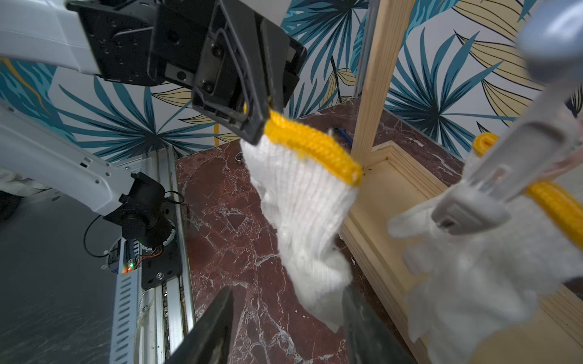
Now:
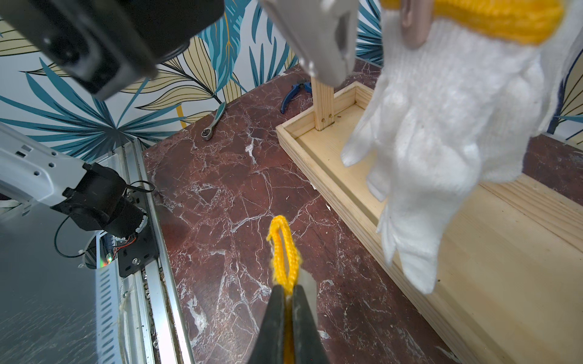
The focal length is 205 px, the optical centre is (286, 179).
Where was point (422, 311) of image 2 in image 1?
out of view
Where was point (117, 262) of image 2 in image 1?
[140, 272]
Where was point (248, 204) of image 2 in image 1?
[274, 239]
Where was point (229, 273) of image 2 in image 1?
[249, 309]
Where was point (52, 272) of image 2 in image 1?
[75, 267]
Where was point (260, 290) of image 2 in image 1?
[279, 335]
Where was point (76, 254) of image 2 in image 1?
[101, 254]
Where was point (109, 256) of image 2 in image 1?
[131, 262]
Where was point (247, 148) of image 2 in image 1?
hidden
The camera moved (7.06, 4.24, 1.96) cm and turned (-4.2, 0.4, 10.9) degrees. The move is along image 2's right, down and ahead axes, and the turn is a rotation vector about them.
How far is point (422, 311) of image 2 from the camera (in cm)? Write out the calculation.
Same point in image 1: out of view, so can't triangulate
Depth ≈ 26.8 cm
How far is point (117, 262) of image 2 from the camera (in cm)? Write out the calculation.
Same point in image 1: (140, 272)
Lens distortion: small, but non-square pixels can throw off triangulation
Depth ≈ 40.1 cm
